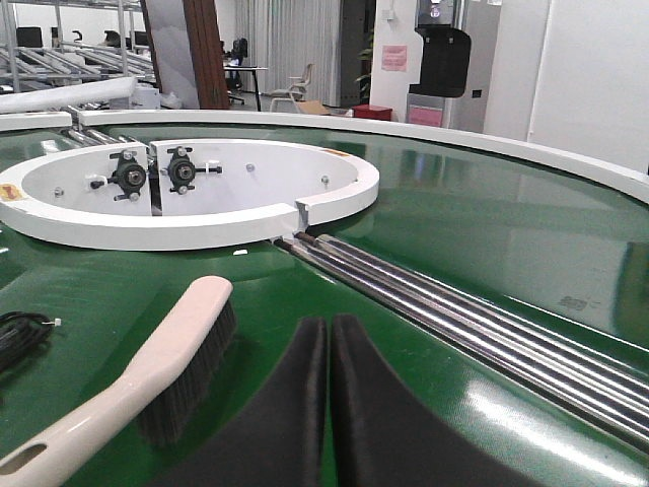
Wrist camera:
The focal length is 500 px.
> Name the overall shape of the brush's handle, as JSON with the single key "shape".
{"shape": "elongated"}
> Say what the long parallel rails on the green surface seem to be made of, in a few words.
shiny metal
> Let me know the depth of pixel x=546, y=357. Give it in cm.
44.3
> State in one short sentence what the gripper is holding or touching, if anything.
The gripper doesn't appear to be holding anything.
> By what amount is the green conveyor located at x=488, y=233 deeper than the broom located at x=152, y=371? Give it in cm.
44.1
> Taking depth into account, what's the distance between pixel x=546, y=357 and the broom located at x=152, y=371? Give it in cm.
33.0
